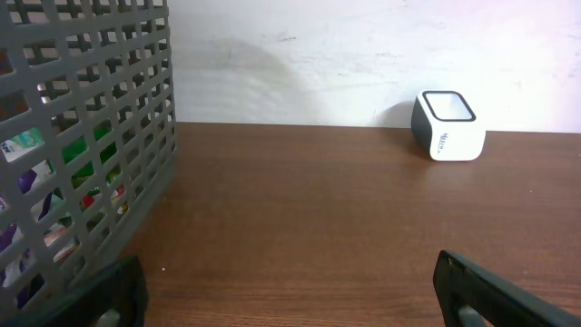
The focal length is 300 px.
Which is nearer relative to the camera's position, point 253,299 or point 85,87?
point 85,87

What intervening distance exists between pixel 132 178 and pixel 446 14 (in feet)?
1.813

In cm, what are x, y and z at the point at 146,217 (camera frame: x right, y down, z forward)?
(-18.3, 6.7, 37.0)

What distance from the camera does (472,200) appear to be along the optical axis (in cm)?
40.7

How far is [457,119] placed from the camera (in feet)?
1.592

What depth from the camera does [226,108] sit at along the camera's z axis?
623mm

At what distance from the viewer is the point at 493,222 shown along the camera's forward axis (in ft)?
1.205

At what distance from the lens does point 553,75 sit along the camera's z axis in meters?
0.545

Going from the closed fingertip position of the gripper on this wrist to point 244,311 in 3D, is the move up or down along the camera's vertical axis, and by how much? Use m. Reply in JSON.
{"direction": "down", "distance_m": 0.098}

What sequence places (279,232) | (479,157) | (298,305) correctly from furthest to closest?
(479,157) → (279,232) → (298,305)

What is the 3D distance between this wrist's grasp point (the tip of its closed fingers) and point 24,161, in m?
0.178

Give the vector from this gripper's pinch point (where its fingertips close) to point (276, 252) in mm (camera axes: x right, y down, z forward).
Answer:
(-16, 63, 227)

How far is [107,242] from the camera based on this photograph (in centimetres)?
27.6

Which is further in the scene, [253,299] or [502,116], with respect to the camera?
[502,116]

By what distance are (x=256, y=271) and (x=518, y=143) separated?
55.6 cm

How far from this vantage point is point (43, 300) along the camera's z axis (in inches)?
7.81

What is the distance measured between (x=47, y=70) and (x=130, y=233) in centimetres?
20.8

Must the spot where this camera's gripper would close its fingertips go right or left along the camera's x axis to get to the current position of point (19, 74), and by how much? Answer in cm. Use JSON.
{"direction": "left", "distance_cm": 15.2}

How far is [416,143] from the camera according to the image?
55.4cm

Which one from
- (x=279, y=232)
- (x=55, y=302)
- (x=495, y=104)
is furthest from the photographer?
(x=495, y=104)

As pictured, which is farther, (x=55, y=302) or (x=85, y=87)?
(x=85, y=87)

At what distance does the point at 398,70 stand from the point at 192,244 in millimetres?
474

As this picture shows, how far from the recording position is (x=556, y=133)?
600 mm

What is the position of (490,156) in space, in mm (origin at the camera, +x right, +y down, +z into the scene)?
(350, -14, 515)

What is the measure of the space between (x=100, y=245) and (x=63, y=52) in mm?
164

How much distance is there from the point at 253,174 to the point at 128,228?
189 mm

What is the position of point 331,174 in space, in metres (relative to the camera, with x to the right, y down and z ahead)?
(0.062, 0.016, 0.461)
